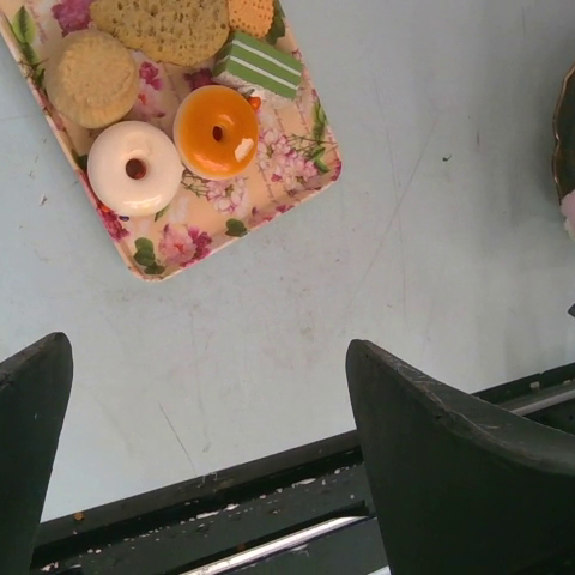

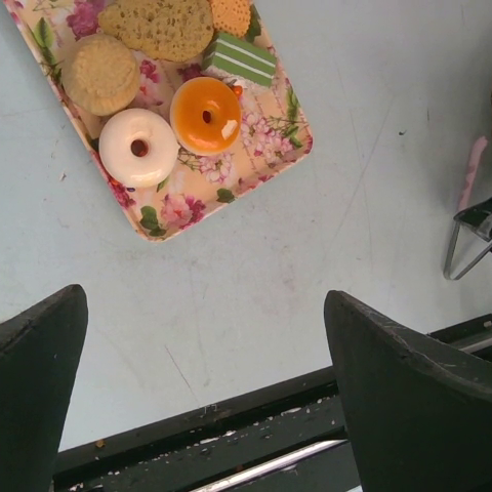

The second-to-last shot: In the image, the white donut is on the left.
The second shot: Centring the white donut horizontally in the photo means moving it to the right.
